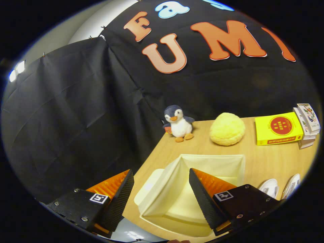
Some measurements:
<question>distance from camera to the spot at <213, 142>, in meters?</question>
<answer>Roughly 0.492m from the viewpoint.</answer>
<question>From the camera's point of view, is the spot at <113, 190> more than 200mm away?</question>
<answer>nope</answer>
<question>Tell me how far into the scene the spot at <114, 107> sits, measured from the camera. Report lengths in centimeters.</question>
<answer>The depth is 83.0cm.</answer>
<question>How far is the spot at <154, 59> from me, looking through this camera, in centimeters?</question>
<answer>Looks like 63.7cm.</answer>
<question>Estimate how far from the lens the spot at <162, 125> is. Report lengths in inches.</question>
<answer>It's roughly 42.0in from the lens.</answer>
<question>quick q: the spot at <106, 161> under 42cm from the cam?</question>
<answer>nope</answer>
